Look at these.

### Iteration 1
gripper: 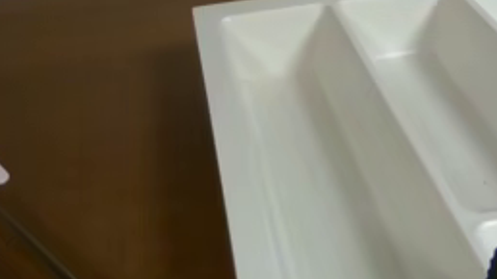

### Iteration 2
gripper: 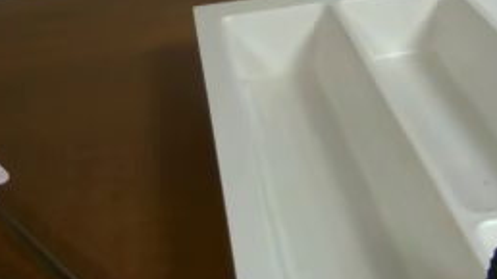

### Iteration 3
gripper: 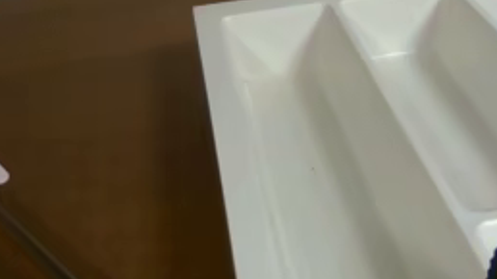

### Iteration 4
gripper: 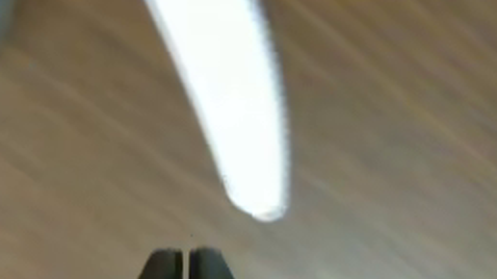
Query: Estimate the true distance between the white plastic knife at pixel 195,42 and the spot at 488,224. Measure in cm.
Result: about 9.3 centimetres
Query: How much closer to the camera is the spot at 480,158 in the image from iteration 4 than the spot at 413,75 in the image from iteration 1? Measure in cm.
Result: 25.7 centimetres
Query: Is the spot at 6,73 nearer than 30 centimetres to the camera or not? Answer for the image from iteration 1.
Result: no
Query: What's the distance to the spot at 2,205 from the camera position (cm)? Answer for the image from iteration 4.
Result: about 17.3 centimetres
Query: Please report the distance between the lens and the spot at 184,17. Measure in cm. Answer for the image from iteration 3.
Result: about 52.5 centimetres
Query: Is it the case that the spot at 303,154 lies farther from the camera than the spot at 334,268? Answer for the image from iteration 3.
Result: yes
